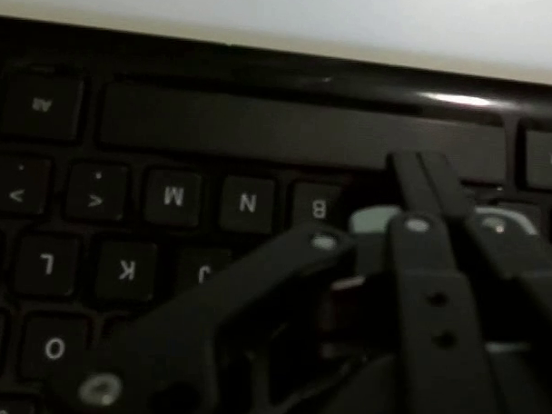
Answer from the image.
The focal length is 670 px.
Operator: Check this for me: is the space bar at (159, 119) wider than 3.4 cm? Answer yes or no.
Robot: No.
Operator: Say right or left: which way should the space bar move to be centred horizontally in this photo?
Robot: Right.
